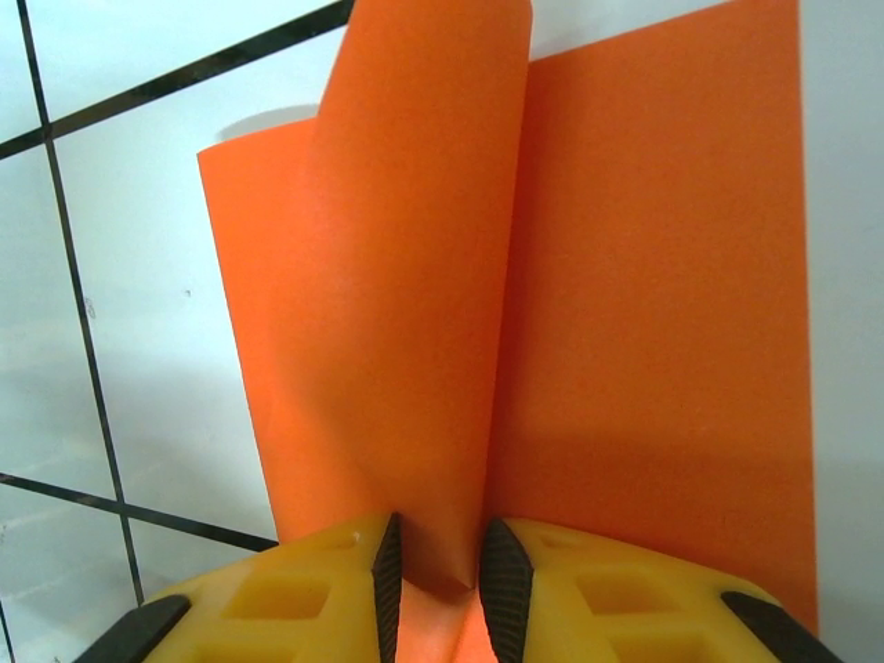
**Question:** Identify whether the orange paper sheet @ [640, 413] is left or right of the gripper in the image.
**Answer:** Right

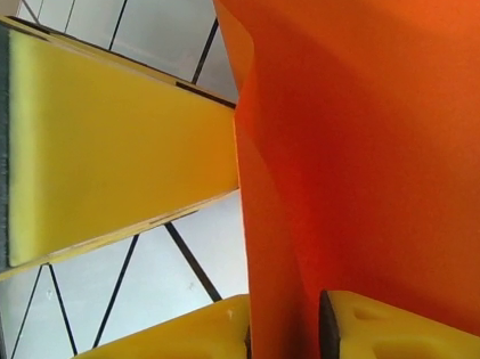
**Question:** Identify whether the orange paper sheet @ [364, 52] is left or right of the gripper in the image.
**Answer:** Right

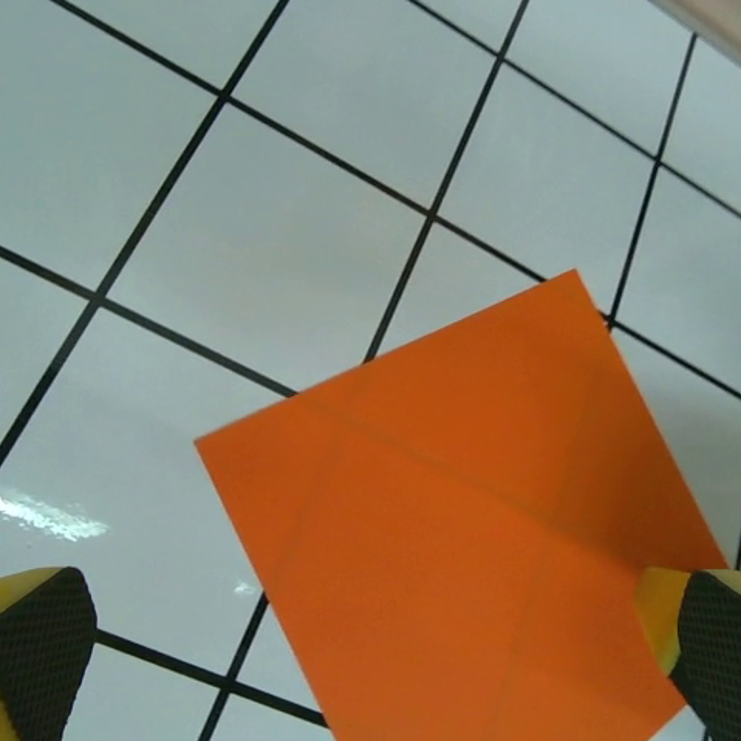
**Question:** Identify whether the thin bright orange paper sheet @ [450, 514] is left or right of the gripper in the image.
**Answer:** Right

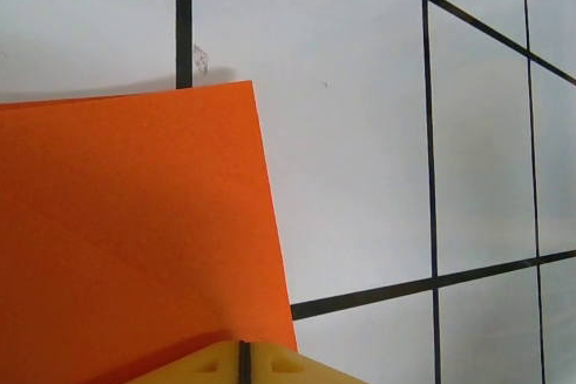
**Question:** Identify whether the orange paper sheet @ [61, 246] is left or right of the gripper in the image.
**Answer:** Left

